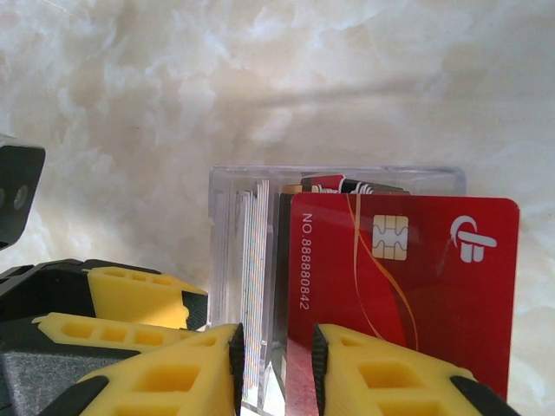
In the wrist camera frame, the gripper points at the red card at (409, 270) by going up.
Measured sideways from the fingers, the position of the red card is 1.3 in to the right.
